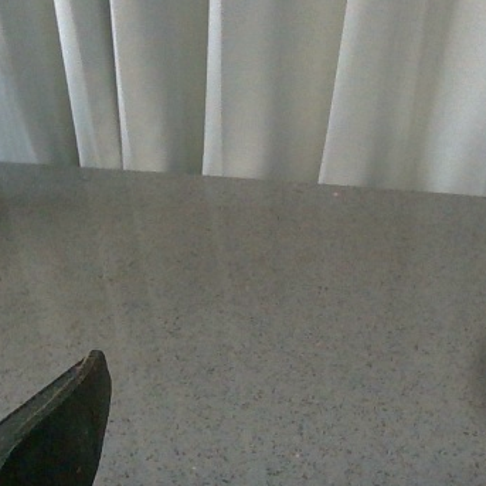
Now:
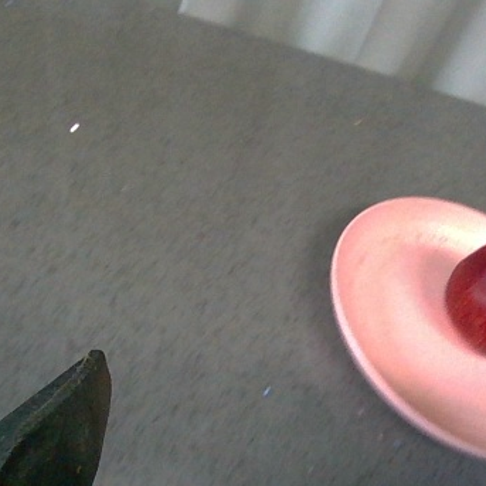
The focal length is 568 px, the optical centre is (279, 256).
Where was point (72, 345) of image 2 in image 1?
[270, 470]
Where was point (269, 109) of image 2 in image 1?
[412, 247]
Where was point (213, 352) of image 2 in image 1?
[399, 468]
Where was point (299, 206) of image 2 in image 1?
[457, 326]
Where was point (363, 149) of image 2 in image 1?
out of view
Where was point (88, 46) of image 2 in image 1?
[249, 223]
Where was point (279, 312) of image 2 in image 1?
[458, 426]
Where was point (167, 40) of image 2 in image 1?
[313, 206]
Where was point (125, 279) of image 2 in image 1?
[308, 409]
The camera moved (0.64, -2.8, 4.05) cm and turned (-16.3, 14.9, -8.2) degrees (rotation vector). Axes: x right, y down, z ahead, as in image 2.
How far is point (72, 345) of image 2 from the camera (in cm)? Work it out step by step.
Match in image 1: (270, 470)
Lens distortion: small
With the camera's turn undone = (270, 470) rotated by (16.3, -14.9, 8.2) degrees = (104, 290)
Shift in y = 290 − 345 = -55 px
Pixels from centre = 290 − 256 = 34 px
Depth = (focal length × move down − pixels from centre × move ahead) / shift = (568 × (-2.8) − 34 × 4.05) / (-55) = (-1590.4 − 137.7) / (-55) = -1728.1 / (-55) = 31.4 cm
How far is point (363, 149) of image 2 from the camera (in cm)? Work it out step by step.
Match in image 1: out of view, so can't triangulate
Estimated depth ≈ 54.5 cm
